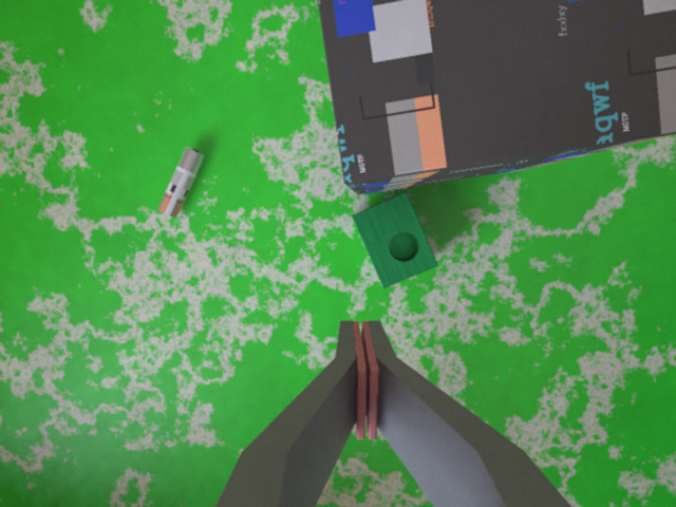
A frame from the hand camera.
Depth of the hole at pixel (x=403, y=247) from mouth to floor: 2.7 cm
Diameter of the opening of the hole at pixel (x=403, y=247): 2.5 cm
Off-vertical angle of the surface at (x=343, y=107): 90 deg
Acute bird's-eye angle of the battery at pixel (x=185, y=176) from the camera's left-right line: 63 deg
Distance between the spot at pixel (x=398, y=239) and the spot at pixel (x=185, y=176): 20.4 cm
